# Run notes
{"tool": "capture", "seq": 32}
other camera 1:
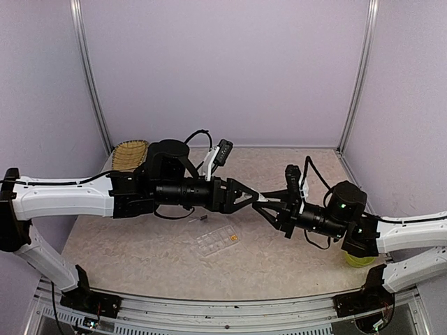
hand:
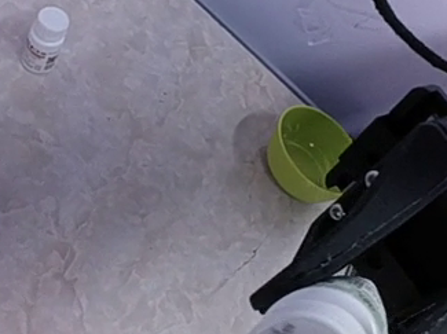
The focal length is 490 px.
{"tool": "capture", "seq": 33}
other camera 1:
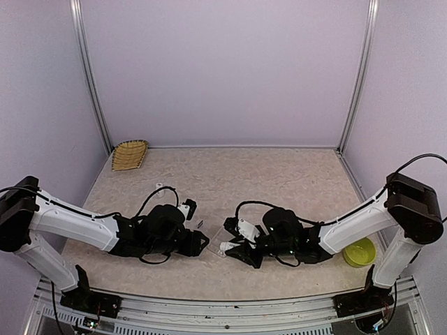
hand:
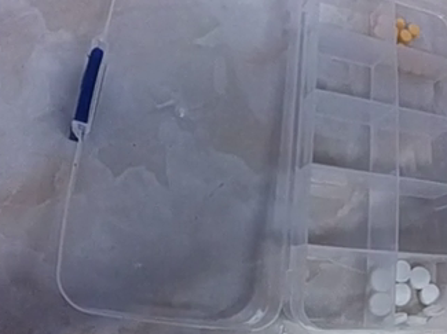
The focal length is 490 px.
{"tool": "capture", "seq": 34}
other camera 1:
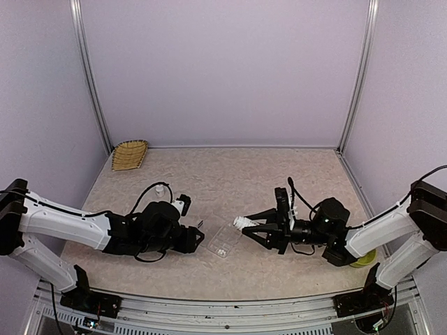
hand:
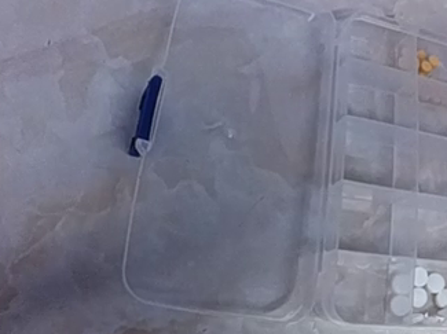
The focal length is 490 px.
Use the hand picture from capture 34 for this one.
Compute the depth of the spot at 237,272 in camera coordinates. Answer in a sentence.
I'd say 0.172 m.
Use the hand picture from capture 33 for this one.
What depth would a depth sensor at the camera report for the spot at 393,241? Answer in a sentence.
I'd estimate 0.168 m.
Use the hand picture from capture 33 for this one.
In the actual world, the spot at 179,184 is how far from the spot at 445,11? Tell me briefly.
~0.147 m
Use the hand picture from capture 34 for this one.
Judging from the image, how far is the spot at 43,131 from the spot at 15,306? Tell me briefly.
Looks like 0.064 m.
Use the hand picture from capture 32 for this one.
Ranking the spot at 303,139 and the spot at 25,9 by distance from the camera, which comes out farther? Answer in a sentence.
It's the spot at 303,139.
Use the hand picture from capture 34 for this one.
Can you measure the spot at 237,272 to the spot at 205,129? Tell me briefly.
About 0.055 m.
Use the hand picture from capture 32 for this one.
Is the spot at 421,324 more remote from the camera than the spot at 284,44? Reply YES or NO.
NO
